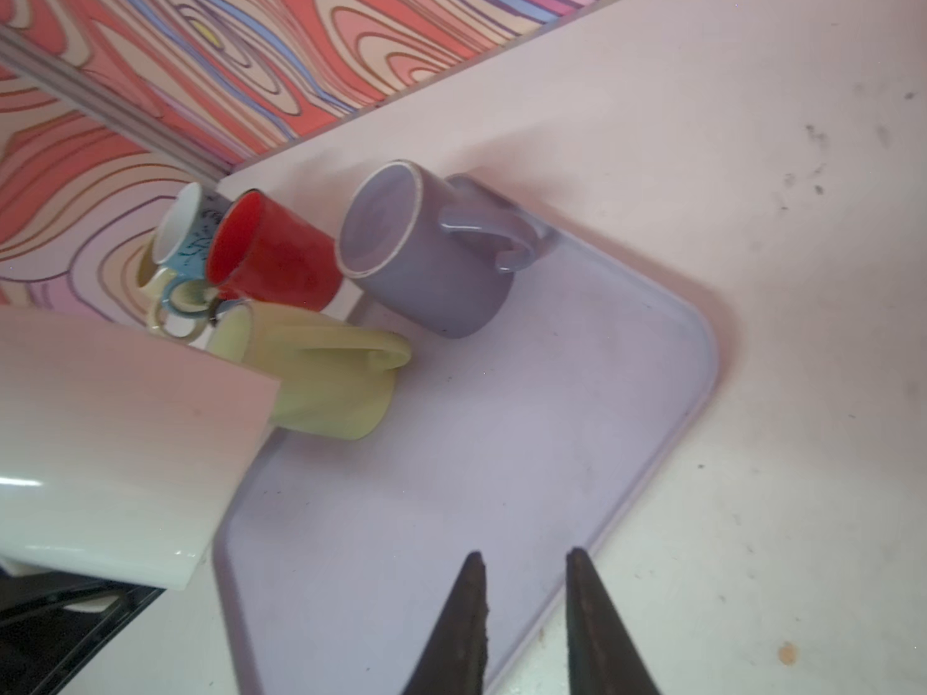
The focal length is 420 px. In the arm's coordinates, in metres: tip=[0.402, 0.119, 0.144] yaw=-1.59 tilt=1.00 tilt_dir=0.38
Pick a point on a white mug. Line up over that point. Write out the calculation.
White mug: pixel (81, 440)
Going straight down, the gripper lands at: (656, 550)
Offset right in the picture ≈ -0.132 m
Offset up in the picture ≈ 0.034 m
Picture right, in the arm's axes = (cos(yaw), sin(yaw)) = (cos(-1.59), sin(-1.59)) = (-0.019, -1.000)
Picture up, in the arm's axes = (-sin(yaw), cos(yaw)) = (1.000, -0.019)
Move = offset right · picture right + offset up · picture up = -0.132 · (-0.019, -1.000) + 0.034 · (1.000, -0.019) = (0.037, 0.131) m
New position = tip + move = (0.402, 0.119) + (0.037, 0.131) = (0.439, 0.250) m
Length of the move = √(0.037² + 0.131²) = 0.136 m
Lined up before moving (within 0.02 m)? 0.136 ≥ 0.02, so no
